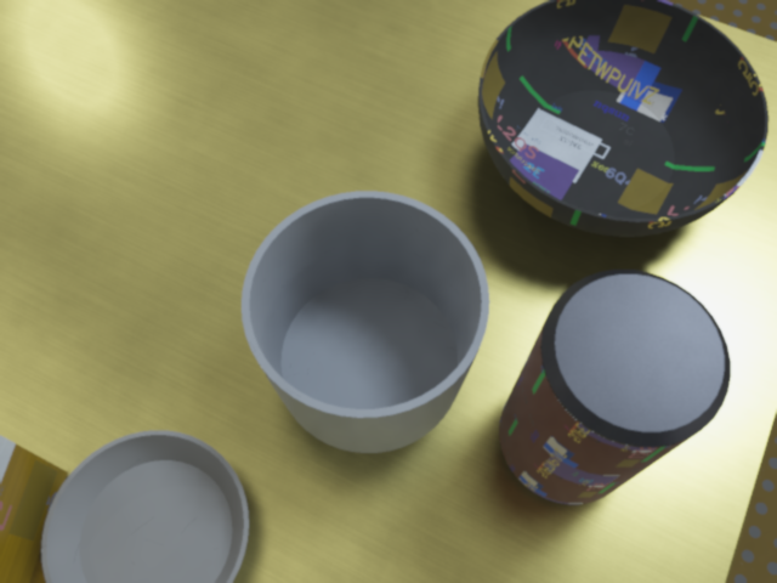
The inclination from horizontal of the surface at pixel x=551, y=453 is 90 degrees.
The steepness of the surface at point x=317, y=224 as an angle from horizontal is 88 degrees.
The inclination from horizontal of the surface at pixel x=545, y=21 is 79 degrees.
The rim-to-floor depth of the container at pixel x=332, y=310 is 2.9 inches.
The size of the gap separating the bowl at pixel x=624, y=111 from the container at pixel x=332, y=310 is 2.2 inches.
